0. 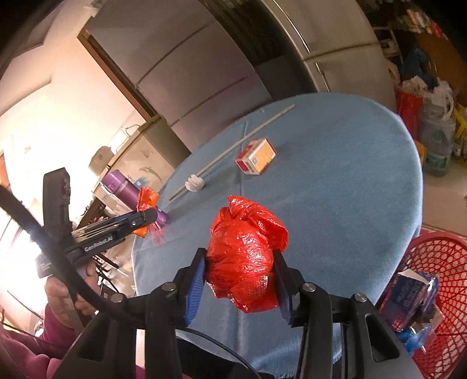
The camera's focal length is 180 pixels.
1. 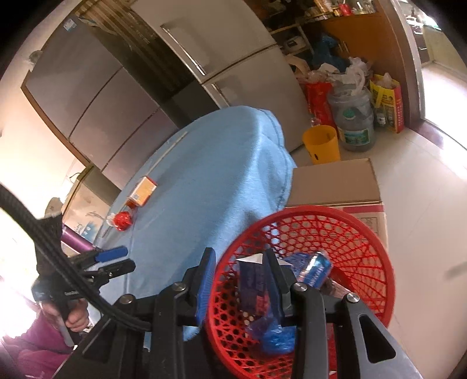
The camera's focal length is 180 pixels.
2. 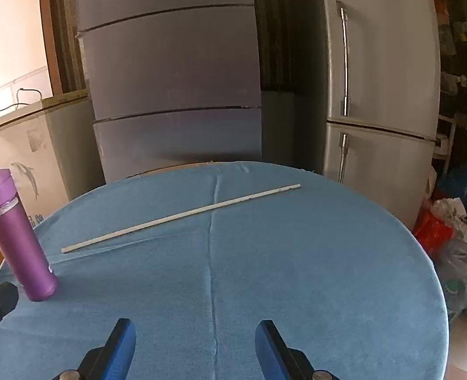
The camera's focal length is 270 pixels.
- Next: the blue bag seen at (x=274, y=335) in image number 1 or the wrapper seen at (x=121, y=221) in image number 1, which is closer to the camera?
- The blue bag
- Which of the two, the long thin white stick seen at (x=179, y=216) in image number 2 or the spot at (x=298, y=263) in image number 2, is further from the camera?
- The long thin white stick seen at (x=179, y=216) in image number 2
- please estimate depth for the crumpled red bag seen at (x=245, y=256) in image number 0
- 0.101 metres
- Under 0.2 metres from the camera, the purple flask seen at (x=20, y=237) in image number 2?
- No
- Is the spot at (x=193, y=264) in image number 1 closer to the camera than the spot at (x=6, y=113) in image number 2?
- Yes
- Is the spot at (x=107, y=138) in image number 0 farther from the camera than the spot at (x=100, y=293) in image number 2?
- Yes
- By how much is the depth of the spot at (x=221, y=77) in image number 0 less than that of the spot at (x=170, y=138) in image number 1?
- 0.153 metres
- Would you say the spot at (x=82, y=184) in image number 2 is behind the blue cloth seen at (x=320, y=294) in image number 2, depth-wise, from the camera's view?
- Yes
